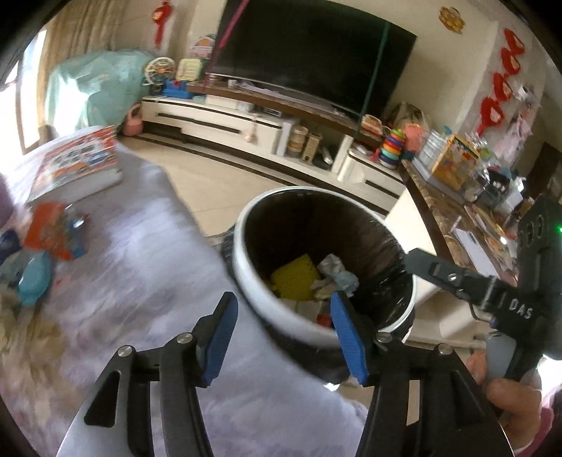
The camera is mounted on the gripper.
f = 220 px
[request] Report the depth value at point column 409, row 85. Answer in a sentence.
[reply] In this image, the depth of point column 409, row 85 is roughly 94.4 centimetres.
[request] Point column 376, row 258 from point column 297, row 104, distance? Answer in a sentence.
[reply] Point column 376, row 258 and point column 297, row 104 are 109.7 centimetres apart.
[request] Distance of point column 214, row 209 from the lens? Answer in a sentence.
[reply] The estimated depth of point column 214, row 209 from the camera is 94.9 centimetres.
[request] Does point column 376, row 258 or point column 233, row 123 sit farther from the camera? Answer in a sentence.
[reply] Of point column 376, row 258 and point column 233, row 123, the camera is farther from point column 233, row 123.
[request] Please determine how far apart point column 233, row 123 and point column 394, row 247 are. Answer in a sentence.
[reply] The distance separating point column 233, row 123 and point column 394, row 247 is roughly 119.4 centimetres.
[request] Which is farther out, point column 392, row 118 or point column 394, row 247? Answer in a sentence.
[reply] Of the two, point column 392, row 118 and point column 394, row 247, the farther is point column 392, row 118.
